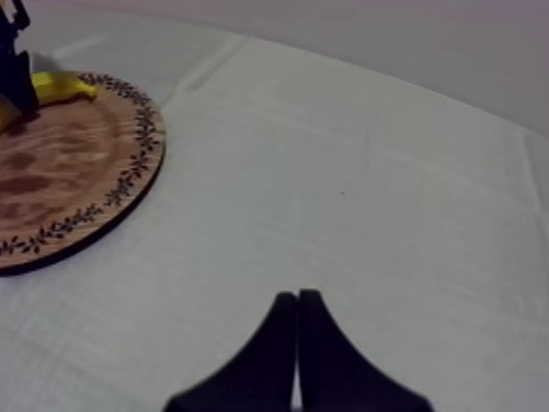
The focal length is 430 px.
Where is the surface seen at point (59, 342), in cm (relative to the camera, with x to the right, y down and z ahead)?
(-14.5, 9.0, 24.9)

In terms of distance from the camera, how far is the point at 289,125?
0.462 metres

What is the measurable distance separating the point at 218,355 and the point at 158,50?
1.430 ft

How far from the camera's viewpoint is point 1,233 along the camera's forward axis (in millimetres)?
294

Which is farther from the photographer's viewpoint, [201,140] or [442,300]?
[201,140]

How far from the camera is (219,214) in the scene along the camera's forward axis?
35.5 cm

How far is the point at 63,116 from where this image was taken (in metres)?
0.419

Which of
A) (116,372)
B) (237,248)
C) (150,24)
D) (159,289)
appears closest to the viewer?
(116,372)

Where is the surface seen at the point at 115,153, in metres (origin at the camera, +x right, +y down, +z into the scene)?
(-0.149, -0.048, 0.378)

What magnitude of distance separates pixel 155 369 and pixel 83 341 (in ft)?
0.174

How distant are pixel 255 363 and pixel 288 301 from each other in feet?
0.101

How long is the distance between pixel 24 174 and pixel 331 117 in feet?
1.114

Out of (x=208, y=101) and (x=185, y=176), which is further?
(x=208, y=101)

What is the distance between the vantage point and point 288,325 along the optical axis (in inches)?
3.78

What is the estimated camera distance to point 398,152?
45.9 cm

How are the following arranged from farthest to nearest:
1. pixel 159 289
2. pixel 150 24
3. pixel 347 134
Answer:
pixel 150 24 > pixel 347 134 > pixel 159 289

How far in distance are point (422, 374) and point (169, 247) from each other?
0.695 feet

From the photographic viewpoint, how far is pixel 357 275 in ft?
1.091

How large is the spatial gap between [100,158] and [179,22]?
1.123 ft

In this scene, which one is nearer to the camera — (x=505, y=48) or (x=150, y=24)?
(x=505, y=48)

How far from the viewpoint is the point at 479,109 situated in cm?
57.5

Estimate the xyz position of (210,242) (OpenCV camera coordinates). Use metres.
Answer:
(-0.050, 0.029, 0.333)

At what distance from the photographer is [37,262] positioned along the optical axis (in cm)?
28.3
